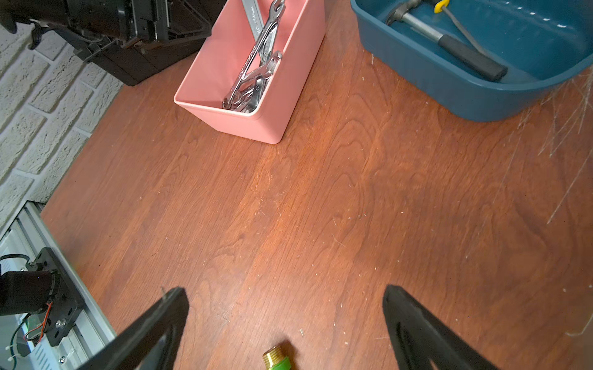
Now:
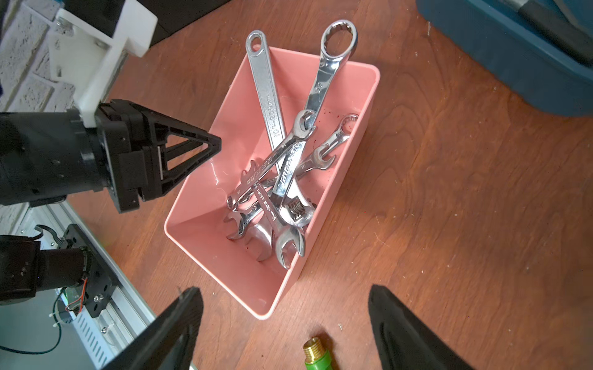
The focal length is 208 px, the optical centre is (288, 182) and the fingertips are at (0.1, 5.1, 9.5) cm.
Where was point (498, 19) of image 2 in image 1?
[416, 49]
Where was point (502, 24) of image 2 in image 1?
[420, 52]
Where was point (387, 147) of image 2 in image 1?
[342, 156]
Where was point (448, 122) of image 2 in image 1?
[391, 132]
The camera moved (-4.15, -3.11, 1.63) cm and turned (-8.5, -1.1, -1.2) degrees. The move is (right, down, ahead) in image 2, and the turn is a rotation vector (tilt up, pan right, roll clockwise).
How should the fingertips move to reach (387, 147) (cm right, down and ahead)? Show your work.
In image 1: (342, 156)
Lens distortion: small
Without the rotation = (342, 156) rotated by (8.5, 1.1, 1.2) degrees = (349, 125)
Parallax in x = 349 - 387 = -38 px
Pixels from centre = 349 - 288 = 61 px
Depth = (focal length · move right - pixels from centre · move ahead) / parallax = (208 · (-4.15) - 61 · 1.63) / (-38) = (-863.2 - 99.43) / (-38) = -962.63 / (-38) = 25.3 cm
Right of the camera ≈ 12.1 cm
Down from the camera ≈ -4.0 cm
Offset = (right, down, depth) - fingertips = (12.1, -4.0, 25.3) - (0.1, 5.1, 9.5) = (12.0, -9.1, 15.8) cm
Between the fingers? no
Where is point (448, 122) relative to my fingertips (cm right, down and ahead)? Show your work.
In image 1: (391, 132)
Lens distortion: small
Without the rotation = (391, 132) rotated by (8.5, 1.1, 1.2) degrees = (403, 100)
Parallax in x = 403 - 448 = -45 px
Pixels from centre = 403 - 288 = 115 px
Depth = (focal length · move right - pixels from centre · move ahead) / parallax = (208 · (-4.15) - 115 · 1.63) / (-45) = (-863.2 - 187.45) / (-45) = -1050.65 / (-45) = 23.3 cm
Right of the camera ≈ 17.9 cm
Down from the camera ≈ -6.3 cm
Offset = (right, down, depth) - fingertips = (17.9, -6.3, 23.3) - (0.1, 5.1, 9.5) = (17.8, -11.4, 13.8) cm
Between the fingers? no
